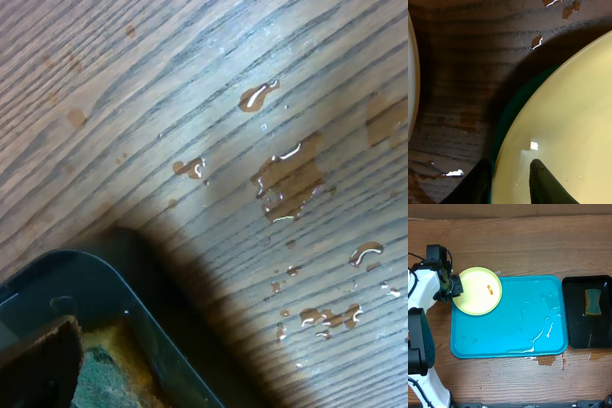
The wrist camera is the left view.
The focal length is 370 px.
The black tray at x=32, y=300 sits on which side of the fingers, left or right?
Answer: Left.
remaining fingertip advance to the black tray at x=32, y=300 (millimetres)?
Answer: Roughly 97 millimetres ahead of the tips.
